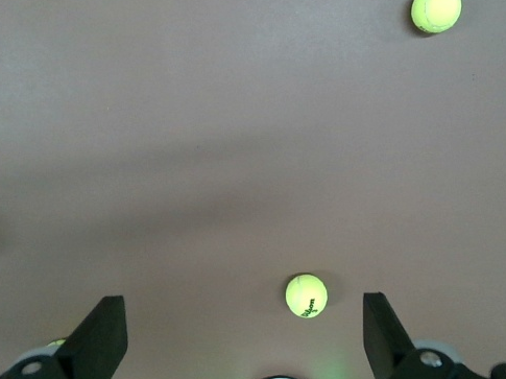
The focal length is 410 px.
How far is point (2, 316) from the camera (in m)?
0.705
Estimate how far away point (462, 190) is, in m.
0.658
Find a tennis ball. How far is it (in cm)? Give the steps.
Position in the image: (437, 4)
Opposite edges: (411, 8), (460, 8)
Size in the image = 460 − 411 = 49 px
Physical size ≈ 6.5 cm
Distance = focal length × physical size ÷ size in the image = 410 × 6.5 ÷ 49 = 54.4 cm
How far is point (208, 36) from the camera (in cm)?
61.4
